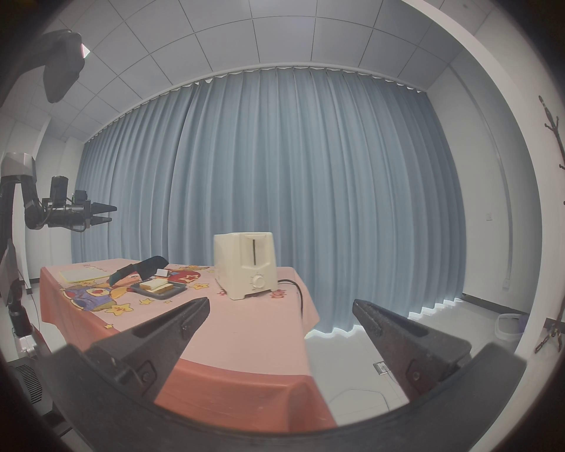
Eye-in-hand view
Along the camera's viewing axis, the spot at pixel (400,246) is 46 inches out.
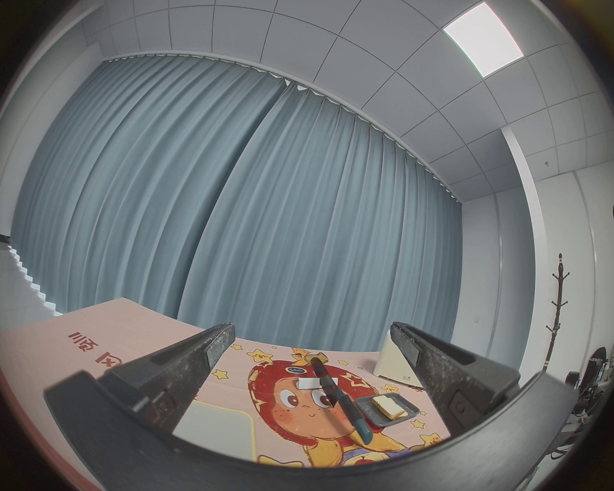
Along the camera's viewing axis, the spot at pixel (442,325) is 67 inches out.
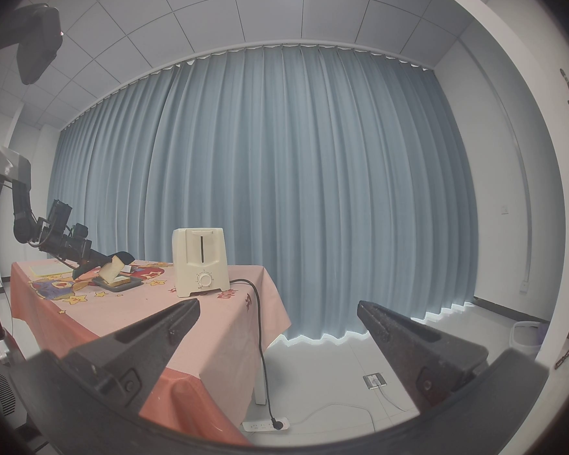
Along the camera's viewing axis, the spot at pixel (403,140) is 46 inches out.
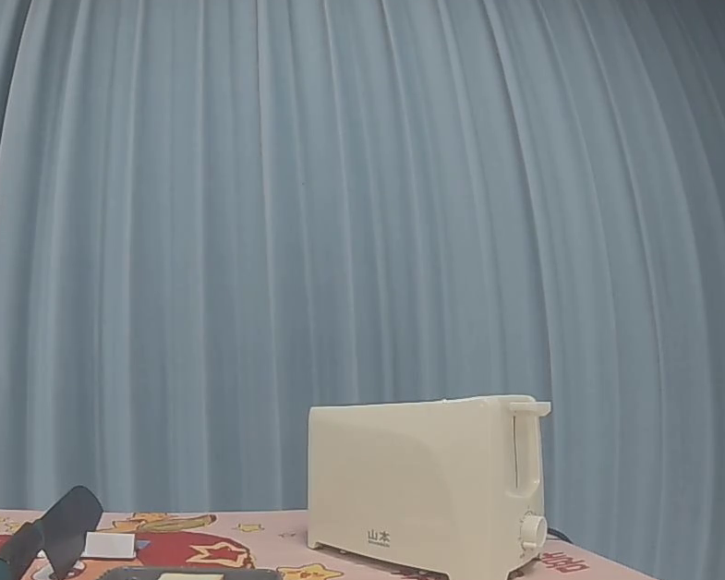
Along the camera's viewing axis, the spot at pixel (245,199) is 52 inches out.
